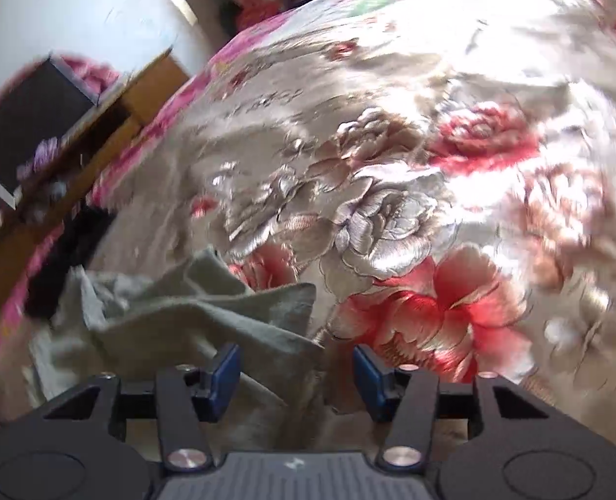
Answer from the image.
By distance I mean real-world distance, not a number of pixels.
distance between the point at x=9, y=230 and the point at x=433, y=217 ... 1.407 metres
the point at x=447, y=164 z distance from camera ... 0.237 metres
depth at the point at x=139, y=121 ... 1.341 metres
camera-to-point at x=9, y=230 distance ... 1.005 metres
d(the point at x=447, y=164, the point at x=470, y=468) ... 0.222 metres
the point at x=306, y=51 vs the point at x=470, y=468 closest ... the point at x=470, y=468
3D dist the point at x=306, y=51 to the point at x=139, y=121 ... 1.034 metres
